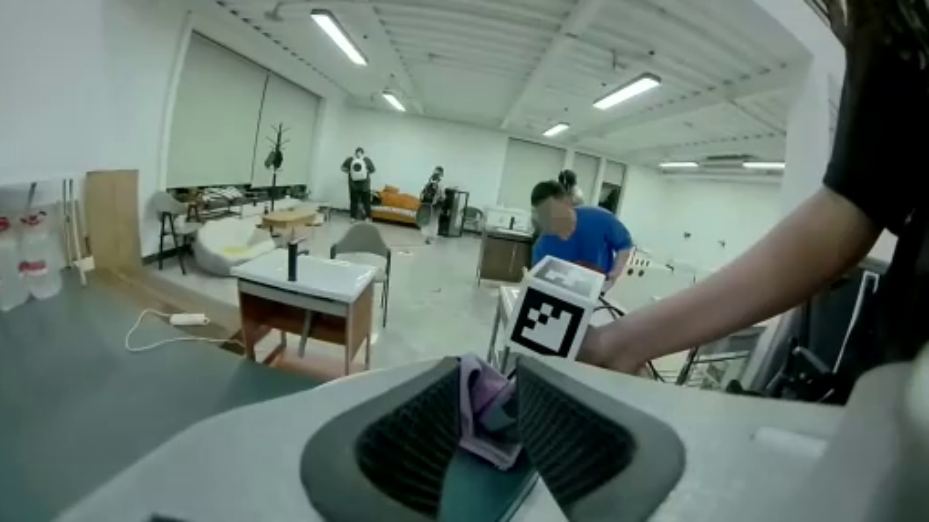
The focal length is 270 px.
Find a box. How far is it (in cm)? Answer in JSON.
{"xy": [557, 300], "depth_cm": 21.9}
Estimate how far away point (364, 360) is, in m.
1.62
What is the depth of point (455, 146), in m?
4.89
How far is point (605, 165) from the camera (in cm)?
493.0
